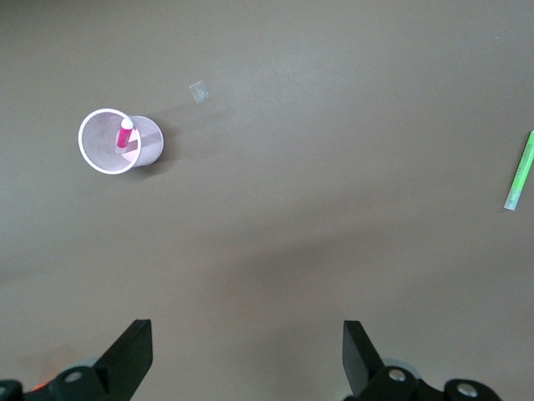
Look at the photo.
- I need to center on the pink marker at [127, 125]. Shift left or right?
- To center on the pink marker at [127, 125], the arm must translate left.
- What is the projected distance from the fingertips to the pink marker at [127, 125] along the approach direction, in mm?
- The forward offset of the pink marker at [127, 125] from the gripper's fingertips along the gripper's pointing direction is 283 millimetres.
